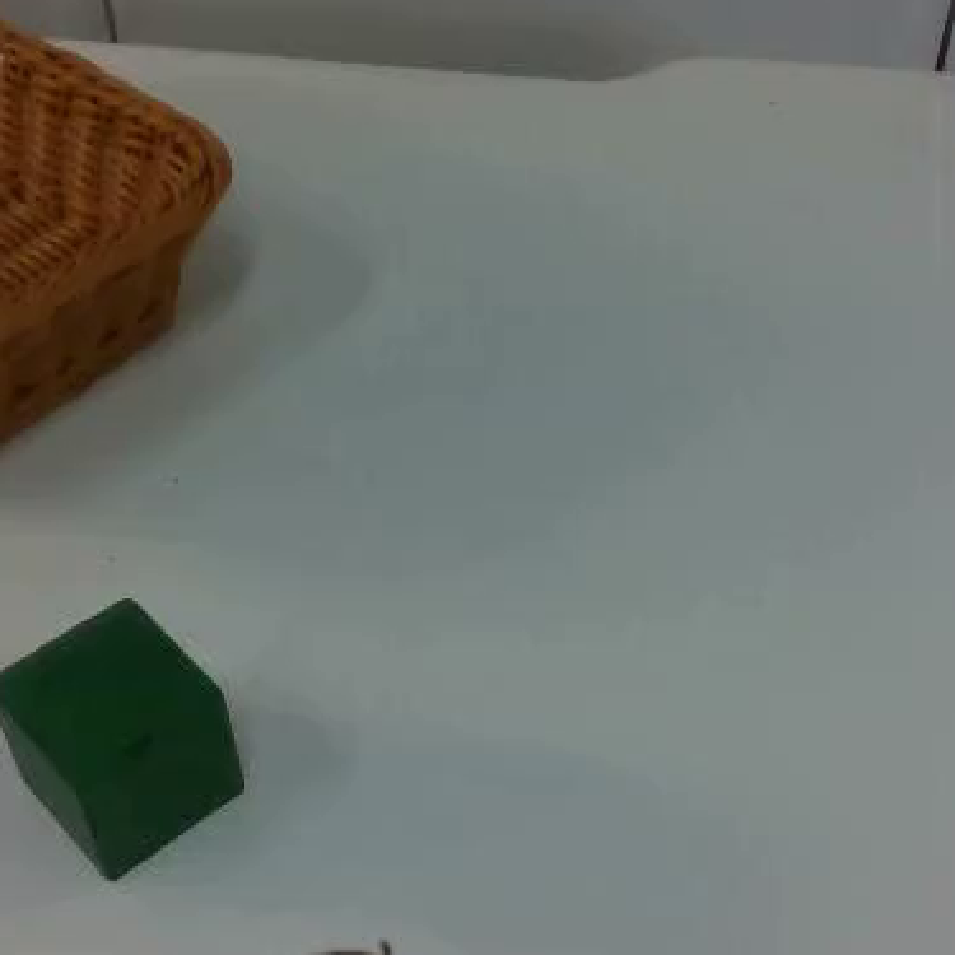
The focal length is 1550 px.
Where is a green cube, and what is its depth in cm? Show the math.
Location: (115, 724)
Edges: (56, 640), (187, 828)
Apparent span = sqrt((187 - 56)**2 + (828 - 640)**2) = 229 px
Actual span ~ 6.6 cm
Distance = focal length * actual span / apparent span = 1550 * 6.6 / 229 = 44.7 cm
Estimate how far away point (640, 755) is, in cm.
47.1
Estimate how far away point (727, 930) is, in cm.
43.2
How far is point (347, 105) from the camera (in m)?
0.705
